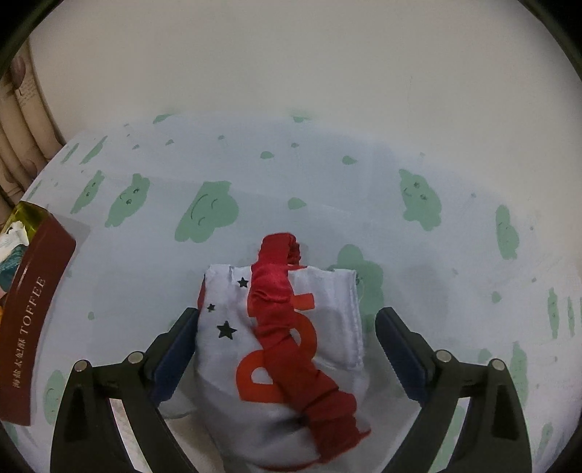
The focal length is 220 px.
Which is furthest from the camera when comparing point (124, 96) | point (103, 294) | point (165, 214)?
point (124, 96)

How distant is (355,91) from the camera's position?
0.635ft

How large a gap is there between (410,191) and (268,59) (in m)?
0.207

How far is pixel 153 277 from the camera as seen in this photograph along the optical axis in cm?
13.3

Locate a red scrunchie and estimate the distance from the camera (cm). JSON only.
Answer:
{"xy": [287, 320], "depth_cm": 9.2}

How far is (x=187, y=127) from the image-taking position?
231 millimetres

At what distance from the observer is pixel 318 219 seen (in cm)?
15.6

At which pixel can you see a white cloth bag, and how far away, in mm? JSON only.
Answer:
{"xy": [276, 349], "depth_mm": 85}

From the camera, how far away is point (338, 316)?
3.77 inches

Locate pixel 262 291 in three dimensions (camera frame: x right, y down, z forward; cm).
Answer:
(-1.1, 1.9, 9.7)

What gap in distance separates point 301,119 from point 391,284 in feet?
0.660

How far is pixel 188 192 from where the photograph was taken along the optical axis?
6.78 inches

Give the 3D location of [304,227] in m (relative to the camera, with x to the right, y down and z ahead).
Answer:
(0.011, -0.014, 0.152)

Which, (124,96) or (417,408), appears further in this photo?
(124,96)

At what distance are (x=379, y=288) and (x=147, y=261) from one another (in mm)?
158

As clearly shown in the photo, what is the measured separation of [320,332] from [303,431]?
4.5 cm

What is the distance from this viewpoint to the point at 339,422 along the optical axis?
63mm

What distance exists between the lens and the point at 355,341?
9.1 centimetres

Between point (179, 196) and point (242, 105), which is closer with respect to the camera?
point (179, 196)
